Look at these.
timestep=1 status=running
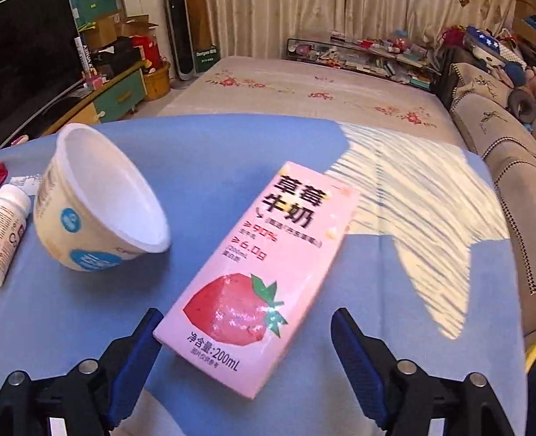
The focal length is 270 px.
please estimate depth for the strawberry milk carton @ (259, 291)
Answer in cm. Approx. 11 cm.
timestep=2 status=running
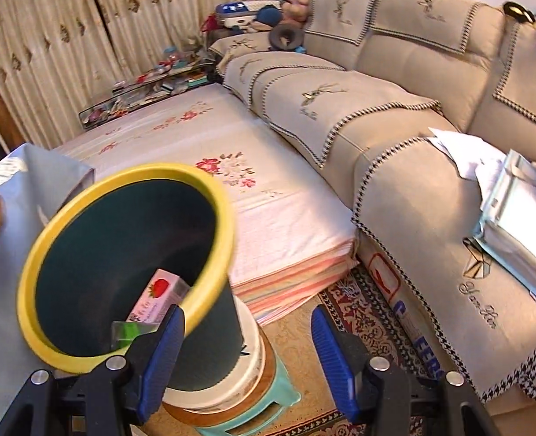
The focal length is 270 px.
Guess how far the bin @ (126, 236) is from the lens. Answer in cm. Approx. 31 cm.
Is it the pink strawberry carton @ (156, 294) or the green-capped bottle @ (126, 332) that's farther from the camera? The pink strawberry carton.
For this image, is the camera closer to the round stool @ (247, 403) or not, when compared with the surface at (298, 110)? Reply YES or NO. YES.
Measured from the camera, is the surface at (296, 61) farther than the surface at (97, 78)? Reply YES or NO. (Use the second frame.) NO.
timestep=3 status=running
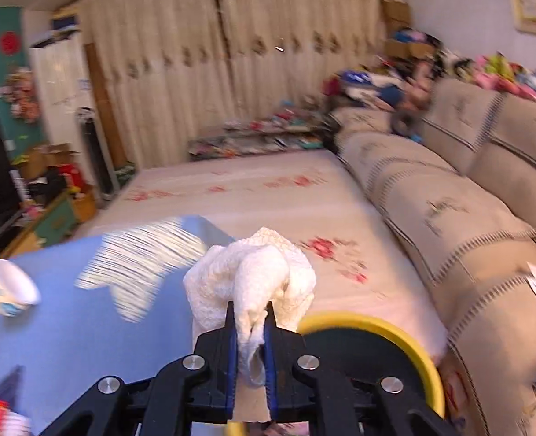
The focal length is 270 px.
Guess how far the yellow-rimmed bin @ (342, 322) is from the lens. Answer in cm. Approx. 31 cm.
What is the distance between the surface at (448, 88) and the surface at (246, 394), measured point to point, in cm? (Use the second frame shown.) Approx. 116 cm.
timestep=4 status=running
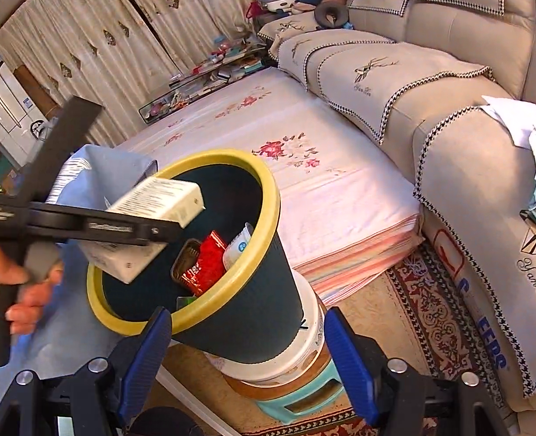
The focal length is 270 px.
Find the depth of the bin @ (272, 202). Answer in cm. Approx. 22 cm.
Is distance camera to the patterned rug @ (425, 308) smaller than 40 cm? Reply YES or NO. NO.
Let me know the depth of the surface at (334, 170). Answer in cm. Approx. 94 cm.
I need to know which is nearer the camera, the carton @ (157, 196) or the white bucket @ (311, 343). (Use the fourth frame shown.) The carton.
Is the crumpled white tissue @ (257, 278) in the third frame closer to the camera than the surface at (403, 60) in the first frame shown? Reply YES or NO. YES.
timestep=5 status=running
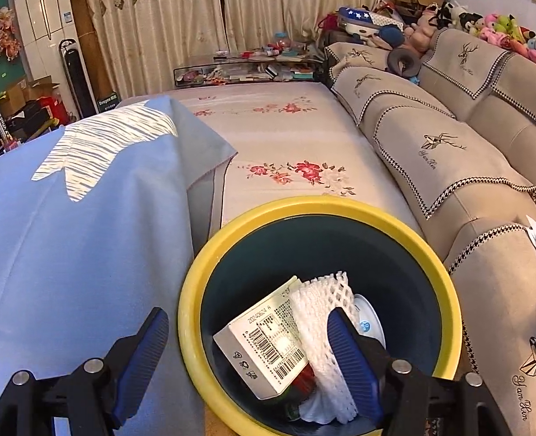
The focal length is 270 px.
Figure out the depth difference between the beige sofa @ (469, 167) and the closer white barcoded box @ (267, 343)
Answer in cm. Approx. 48 cm.
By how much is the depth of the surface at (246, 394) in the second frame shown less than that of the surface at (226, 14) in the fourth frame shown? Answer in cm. 168 cm.
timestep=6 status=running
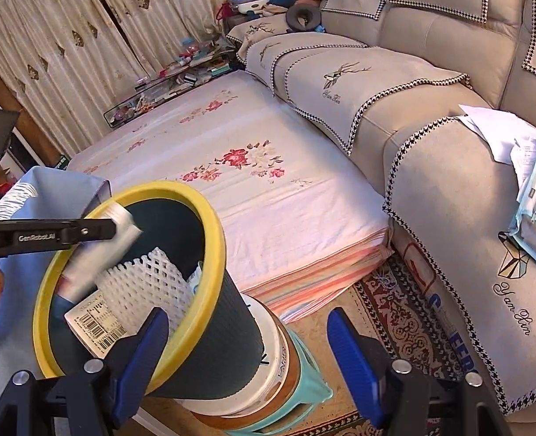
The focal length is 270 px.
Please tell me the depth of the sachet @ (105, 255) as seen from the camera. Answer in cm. Approx. 25 cm.
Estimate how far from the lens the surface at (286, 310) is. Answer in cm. Approx. 79 cm.
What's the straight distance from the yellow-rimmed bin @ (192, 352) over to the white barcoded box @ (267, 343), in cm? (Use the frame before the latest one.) Approx. 7 cm.
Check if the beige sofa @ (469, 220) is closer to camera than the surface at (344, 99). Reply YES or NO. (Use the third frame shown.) YES.
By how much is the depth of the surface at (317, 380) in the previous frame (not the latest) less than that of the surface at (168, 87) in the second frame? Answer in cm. 183 cm.
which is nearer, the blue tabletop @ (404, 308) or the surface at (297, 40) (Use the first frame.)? The blue tabletop @ (404, 308).
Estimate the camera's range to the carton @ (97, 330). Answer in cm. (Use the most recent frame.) Approx. 22 cm.
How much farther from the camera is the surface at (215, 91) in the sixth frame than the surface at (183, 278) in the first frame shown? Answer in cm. 168 cm.
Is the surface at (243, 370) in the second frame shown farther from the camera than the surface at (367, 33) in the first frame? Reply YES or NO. NO.
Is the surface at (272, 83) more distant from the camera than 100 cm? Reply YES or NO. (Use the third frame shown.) YES.
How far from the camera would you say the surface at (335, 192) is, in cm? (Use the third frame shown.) Approx. 162 cm.
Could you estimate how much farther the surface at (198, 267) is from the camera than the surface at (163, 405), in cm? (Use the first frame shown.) Approx. 5 cm.
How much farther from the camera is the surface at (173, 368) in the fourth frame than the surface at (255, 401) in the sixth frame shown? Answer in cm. 50 cm.
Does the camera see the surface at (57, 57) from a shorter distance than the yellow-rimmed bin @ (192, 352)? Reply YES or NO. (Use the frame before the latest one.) NO.
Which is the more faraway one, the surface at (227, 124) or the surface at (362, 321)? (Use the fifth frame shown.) The surface at (227, 124).
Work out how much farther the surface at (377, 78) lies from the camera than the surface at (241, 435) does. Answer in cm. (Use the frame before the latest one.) Approx. 118 cm.
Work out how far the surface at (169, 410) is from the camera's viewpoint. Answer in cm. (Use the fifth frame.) Approx. 11 cm.
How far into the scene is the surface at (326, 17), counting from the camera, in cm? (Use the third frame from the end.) Approx. 148 cm.
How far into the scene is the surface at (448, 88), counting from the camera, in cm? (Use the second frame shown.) Approx. 79 cm.
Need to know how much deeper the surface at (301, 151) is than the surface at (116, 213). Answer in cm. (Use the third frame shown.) Approx. 65 cm.
